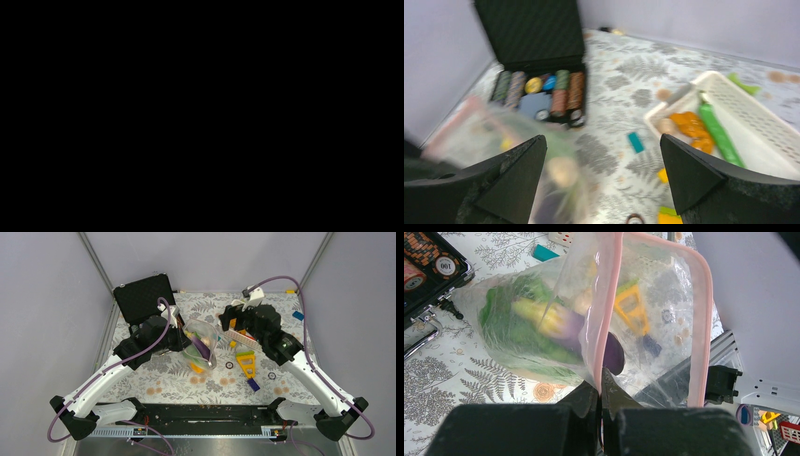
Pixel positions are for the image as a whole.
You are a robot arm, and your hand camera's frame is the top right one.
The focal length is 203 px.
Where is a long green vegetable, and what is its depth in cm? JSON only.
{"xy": [717, 133], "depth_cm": 43.9}
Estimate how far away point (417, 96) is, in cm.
62.5
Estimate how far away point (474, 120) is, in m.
0.206
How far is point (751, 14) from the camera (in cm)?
47.3
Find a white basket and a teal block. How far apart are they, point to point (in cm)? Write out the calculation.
White basket: at (763, 140), depth: about 44.8 cm
Teal block: at (635, 142), depth: about 49.4 cm
Offset in the image plane: about 28.2 cm
Depth offset = 49.4 - 44.8 = 4.6 cm
Total distance = sqrt(offset in the image plane^2 + depth offset^2) = sqrt(28.2^2 + 4.6^2) = 28.6 cm
